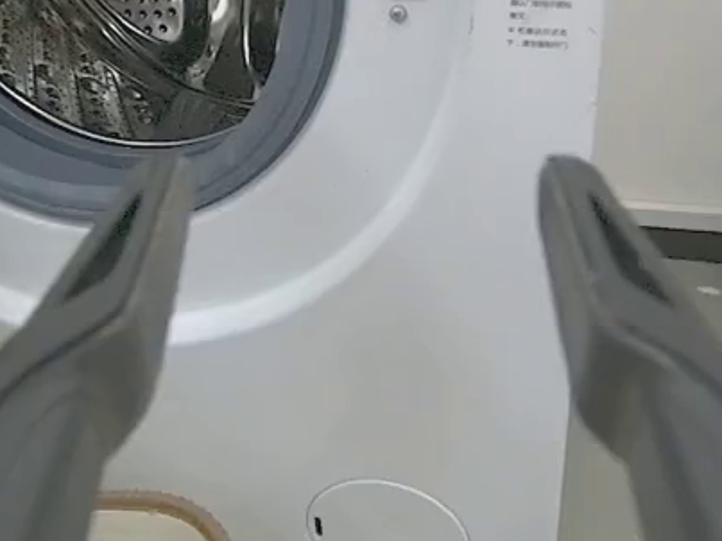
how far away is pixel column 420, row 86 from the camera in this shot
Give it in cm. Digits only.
46
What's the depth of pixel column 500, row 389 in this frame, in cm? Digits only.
54
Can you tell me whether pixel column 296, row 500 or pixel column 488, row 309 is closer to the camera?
pixel column 488, row 309
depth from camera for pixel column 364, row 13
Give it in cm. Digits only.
44
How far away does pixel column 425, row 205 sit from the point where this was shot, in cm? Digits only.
48
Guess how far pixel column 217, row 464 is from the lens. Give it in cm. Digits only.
63
